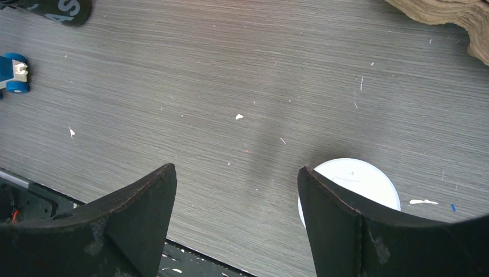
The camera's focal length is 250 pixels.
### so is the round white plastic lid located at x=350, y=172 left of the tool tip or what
no

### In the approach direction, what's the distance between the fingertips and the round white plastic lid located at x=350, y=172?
~5.0 centimetres

